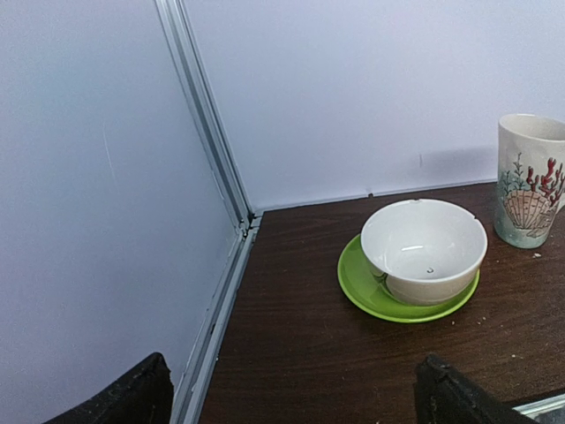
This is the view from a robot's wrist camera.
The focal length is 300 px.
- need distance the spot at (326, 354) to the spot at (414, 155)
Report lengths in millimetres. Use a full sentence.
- The actual distance between the spot at (326, 354) and the spot at (414, 155) is close to 338 millimeters.
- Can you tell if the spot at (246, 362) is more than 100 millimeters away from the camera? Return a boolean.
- True
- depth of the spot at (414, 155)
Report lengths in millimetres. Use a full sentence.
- Measured from the camera, the spot at (414, 155) is 440 millimeters away.
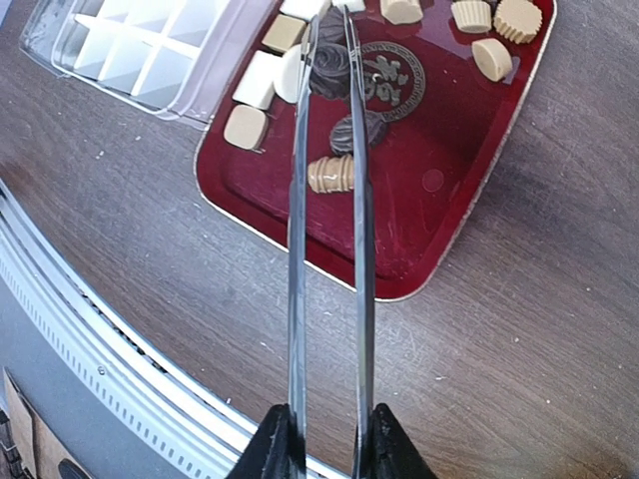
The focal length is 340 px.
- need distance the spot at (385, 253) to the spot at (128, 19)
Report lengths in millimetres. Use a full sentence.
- The actual distance between the spot at (385, 253) and the spot at (128, 19) is close to 244 millimeters.
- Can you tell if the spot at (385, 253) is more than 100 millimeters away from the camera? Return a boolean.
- True
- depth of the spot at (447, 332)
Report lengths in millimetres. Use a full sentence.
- Measured from the camera, the spot at (447, 332) is 202 millimeters away.
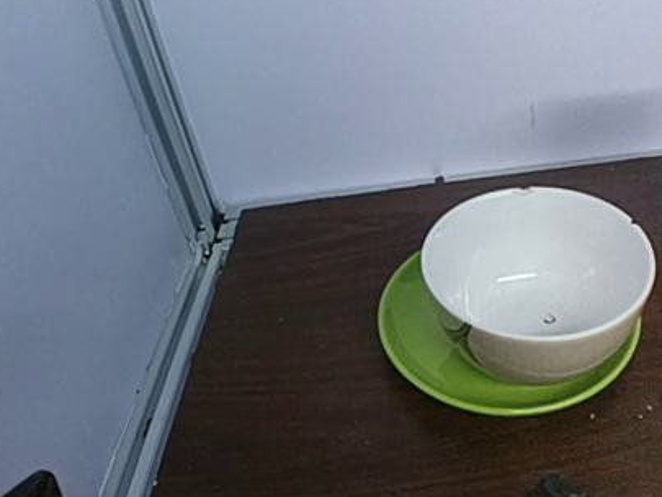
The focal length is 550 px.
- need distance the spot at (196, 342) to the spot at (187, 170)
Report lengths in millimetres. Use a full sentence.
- The actual distance between the spot at (196, 342) and the spot at (187, 170) is close to 182 millimeters.
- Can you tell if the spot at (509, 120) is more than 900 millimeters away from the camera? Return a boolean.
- False
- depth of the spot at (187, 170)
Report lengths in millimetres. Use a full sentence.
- Measured from the camera, the spot at (187, 170) is 480 millimeters away.
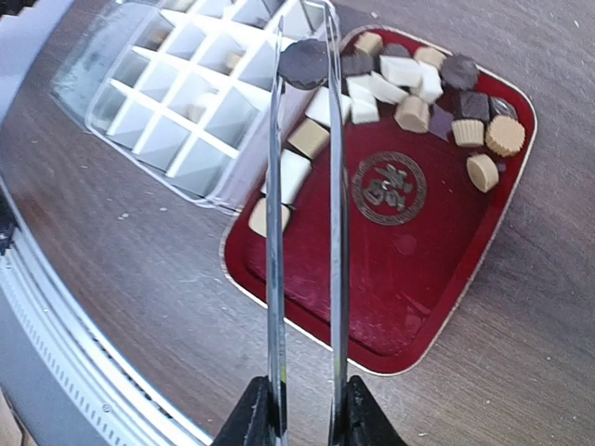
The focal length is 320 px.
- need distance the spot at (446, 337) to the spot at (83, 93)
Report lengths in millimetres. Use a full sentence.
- The actual distance between the spot at (446, 337) and the spot at (83, 93) is close to 487 millimeters.
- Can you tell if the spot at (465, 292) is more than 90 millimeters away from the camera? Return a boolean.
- True
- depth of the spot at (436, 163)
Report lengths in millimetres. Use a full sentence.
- Measured from the camera, the spot at (436, 163) is 218 millimeters away.
